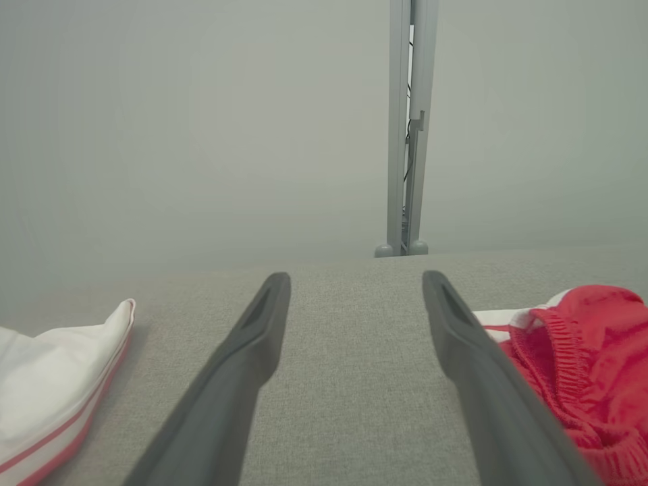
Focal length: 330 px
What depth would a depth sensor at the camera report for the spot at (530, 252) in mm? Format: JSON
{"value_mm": 395}

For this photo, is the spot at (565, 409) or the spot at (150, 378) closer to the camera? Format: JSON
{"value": "spot at (565, 409)"}

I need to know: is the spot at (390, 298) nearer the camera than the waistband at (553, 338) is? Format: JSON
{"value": false}

